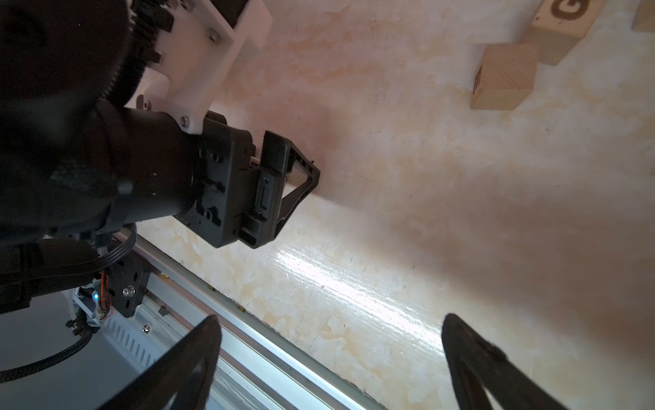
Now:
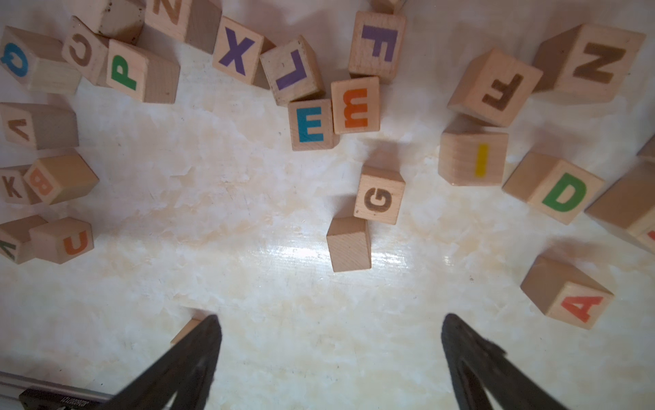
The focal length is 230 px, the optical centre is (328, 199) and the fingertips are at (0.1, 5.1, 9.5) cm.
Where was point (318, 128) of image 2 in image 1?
out of view
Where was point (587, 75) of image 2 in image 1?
out of view
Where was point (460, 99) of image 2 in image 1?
out of view
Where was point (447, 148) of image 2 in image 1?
out of view
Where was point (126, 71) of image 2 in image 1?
out of view
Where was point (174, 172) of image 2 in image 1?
[328, 9]
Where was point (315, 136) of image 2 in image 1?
out of view
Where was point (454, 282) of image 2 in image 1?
[625, 173]
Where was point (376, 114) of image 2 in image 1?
out of view
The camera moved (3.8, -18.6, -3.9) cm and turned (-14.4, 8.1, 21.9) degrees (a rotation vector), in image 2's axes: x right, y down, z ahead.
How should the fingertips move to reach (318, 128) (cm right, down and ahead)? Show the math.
In image 1: out of view, so can't triangulate
Estimated depth: about 15.0 cm
Right of the camera: about -0.6 cm
Down from the camera: about -4.3 cm
From the fingertips = (right, down, depth) - fingertips = (-0.6, -4.3, 15.0) - (0.1, 5.1, 9.5) = (-0.7, -9.4, 5.5) cm
Between the fingers? no
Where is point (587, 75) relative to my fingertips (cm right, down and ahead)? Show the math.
In image 1: out of view, so can't triangulate
Estimated depth: about 12.0 cm
Right of the camera: about 13.6 cm
Down from the camera: about -6.0 cm
From the fingertips = (right, down, depth) - fingertips = (13.6, -6.0, 12.0) - (0.1, 5.1, 9.5) = (13.5, -11.1, 2.5) cm
Between the fingers? no
